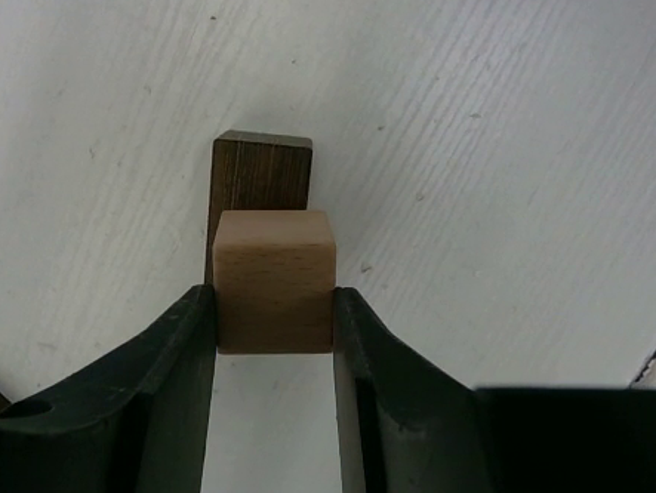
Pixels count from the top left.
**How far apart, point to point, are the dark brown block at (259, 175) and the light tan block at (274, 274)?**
4.4 cm.

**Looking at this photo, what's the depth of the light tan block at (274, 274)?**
14.0 cm.

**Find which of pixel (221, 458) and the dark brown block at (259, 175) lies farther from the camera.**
Pixel (221, 458).

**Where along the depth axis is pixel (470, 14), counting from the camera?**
19.1 cm.

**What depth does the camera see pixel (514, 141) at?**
20.3 cm.

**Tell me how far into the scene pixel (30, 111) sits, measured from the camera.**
19.3 cm.

